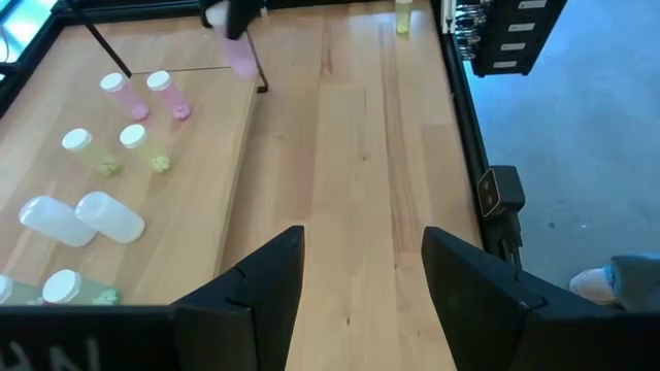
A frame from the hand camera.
Pointing the fingers straight at the white cap near (x=63, y=284) calls for a shift of 0.233 metres left and 0.113 metres down.
Compared with the fingertips, the pink bottle near (x=116, y=86) sits off to the side by 0.271 metres left.
For the jaws to point directly at the pink bottle near (x=116, y=86), the camera frame direction is up.
For the fingertips to be even with the pink bottle near (x=116, y=86), the arm must advance 0.316 metres.
